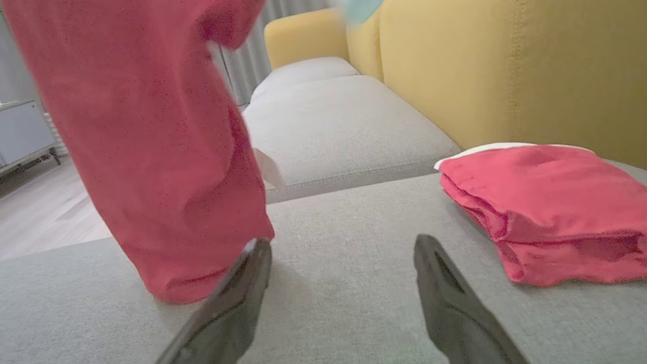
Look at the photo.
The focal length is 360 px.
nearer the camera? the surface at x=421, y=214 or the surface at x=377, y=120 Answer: The surface at x=421, y=214.
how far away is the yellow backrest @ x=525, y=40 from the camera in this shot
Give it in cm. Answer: 50.3 cm.
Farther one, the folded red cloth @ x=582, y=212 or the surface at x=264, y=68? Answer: The surface at x=264, y=68.
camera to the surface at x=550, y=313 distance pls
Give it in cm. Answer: 20.6 cm.
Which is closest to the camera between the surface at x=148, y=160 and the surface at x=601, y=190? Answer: The surface at x=148, y=160.
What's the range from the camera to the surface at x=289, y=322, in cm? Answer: 23.4 cm.
